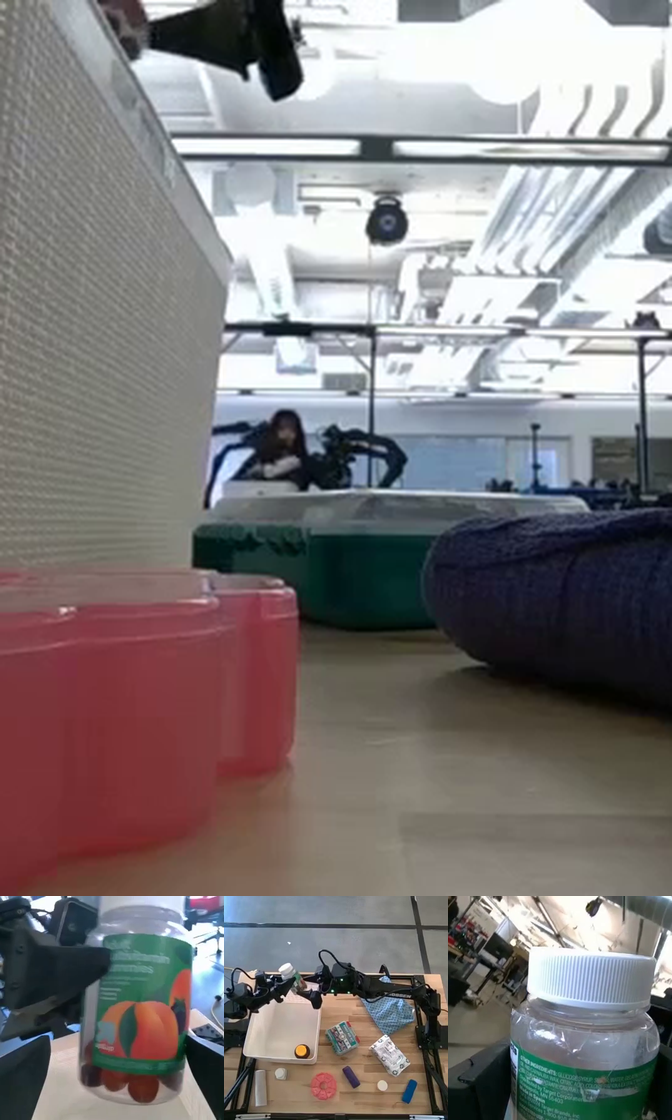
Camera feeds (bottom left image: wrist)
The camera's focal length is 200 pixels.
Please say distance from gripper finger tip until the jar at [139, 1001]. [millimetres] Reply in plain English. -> Right now, the jar at [139, 1001] is 28 millimetres from the gripper tips.
